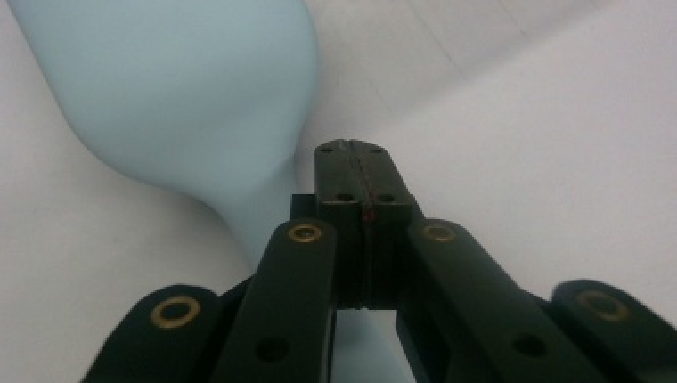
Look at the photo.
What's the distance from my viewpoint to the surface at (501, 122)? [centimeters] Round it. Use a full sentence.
The camera is separated from the surface at (501, 122) by 14 centimeters.
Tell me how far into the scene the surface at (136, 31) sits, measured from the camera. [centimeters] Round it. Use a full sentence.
In camera coordinates, the surface at (136, 31) has a depth of 9 centimeters.
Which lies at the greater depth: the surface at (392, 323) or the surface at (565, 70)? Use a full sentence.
Between the surface at (392, 323) and the surface at (565, 70), the object deeper in the scene is the surface at (565, 70).
